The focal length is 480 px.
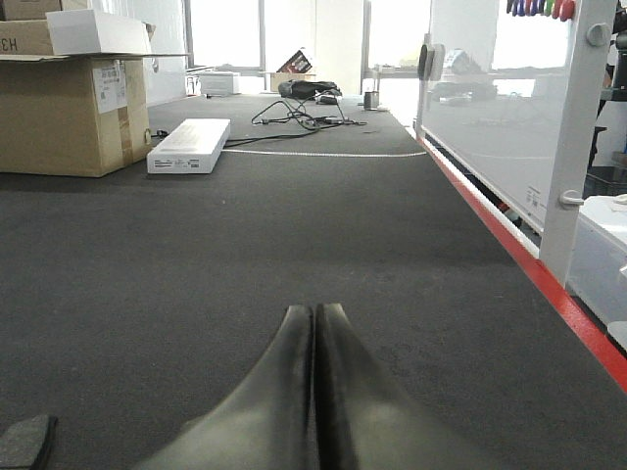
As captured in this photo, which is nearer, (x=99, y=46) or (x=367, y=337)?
(x=367, y=337)

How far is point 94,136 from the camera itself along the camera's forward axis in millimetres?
1006

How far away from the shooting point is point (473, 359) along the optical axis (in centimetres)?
43.7

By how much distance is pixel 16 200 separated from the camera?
88.5 cm

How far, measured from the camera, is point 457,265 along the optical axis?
0.631 metres

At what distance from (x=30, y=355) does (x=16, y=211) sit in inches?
18.66

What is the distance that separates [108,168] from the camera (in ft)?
3.473

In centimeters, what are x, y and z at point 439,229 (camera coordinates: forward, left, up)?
(76.4, -20.2, -1.6)

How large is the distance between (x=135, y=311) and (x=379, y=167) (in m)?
0.790

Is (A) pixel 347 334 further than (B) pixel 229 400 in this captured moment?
Yes

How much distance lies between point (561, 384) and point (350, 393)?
1.299 ft

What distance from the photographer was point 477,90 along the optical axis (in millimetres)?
1070

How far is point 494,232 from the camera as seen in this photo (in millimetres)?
753

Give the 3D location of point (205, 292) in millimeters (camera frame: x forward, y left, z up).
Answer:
(555, 122, -84)

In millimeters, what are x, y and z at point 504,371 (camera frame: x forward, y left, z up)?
(420, -166, -132)

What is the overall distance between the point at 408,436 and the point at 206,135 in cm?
128.0

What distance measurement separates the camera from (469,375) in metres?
0.415

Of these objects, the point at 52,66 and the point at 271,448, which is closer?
the point at 271,448

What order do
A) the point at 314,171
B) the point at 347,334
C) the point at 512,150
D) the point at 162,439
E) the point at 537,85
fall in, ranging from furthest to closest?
the point at 314,171 → the point at 512,150 → the point at 537,85 → the point at 162,439 → the point at 347,334

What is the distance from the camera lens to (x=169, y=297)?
0.541 meters

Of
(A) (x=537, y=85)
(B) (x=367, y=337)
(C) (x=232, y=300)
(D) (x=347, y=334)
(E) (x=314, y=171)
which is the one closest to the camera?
(D) (x=347, y=334)

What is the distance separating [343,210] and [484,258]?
0.277 m

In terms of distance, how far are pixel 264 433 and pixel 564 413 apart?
0.382 meters
